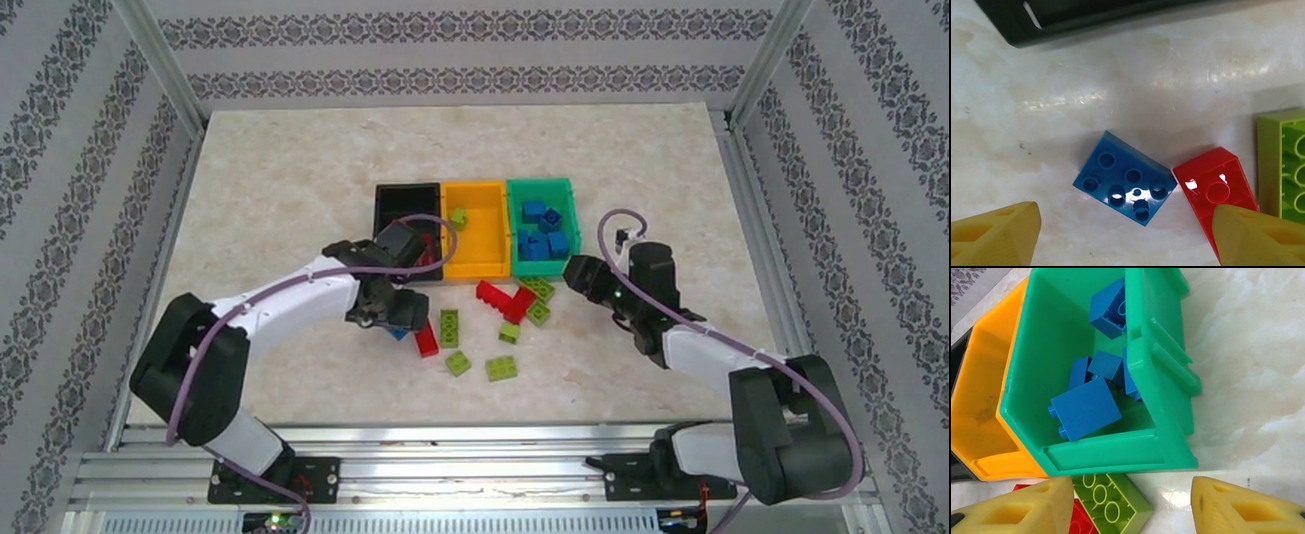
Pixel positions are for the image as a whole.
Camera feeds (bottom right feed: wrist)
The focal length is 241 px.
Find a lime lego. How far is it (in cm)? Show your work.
Pixel: (1112, 505)
Edges: (1089, 517), (1137, 489)
Span in pixels = sqrt((1137 - 1089)^2 + (517 - 489)^2) = 56 px
Real span: about 3.8 cm
Depth = focal length * real span / span in pixels = 241 * 3.8 / 56 = 16.4 cm
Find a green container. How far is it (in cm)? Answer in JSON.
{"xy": [1119, 456], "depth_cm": 14.7}
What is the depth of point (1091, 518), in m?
0.163
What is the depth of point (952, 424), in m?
0.239
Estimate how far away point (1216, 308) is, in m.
0.180
